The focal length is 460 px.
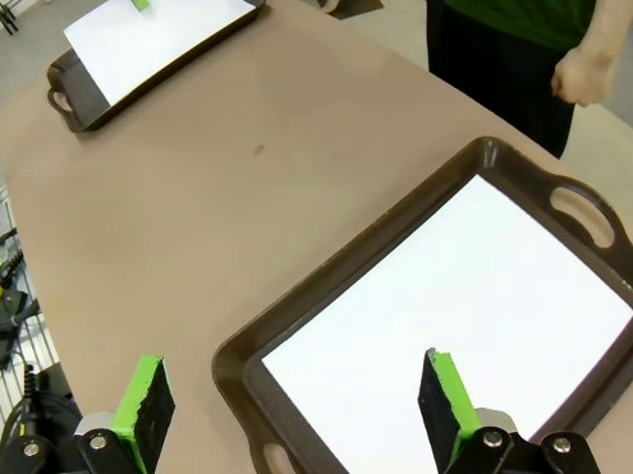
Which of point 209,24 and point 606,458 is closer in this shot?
point 606,458

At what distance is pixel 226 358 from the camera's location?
0.424 metres

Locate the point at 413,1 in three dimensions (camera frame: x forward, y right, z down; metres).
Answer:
(1.956, 0.471, -1.104)

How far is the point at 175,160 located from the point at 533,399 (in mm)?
513

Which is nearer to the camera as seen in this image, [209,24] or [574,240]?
[574,240]

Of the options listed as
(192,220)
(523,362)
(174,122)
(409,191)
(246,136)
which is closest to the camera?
(523,362)

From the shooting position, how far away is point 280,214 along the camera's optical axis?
20.42 inches

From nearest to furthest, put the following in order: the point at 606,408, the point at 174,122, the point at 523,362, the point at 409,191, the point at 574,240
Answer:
the point at 606,408
the point at 523,362
the point at 574,240
the point at 409,191
the point at 174,122

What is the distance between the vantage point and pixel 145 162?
2.003 feet

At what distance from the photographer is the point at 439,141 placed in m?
0.520

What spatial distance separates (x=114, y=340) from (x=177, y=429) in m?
0.135

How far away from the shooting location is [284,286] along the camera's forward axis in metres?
0.475

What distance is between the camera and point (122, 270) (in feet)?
1.743

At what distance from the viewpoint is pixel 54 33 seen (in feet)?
9.624

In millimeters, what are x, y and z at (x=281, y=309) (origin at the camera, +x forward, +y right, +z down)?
(436, -32, 69)

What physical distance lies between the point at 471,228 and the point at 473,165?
0.074 metres

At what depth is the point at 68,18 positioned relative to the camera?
3.006 metres

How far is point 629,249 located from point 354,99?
37.7 cm

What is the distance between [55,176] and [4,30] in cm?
418.4

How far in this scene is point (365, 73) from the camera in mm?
600

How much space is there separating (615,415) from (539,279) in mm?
154

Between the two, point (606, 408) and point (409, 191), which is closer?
point (606, 408)

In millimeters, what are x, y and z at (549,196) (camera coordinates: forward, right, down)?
(438, 242, -41)
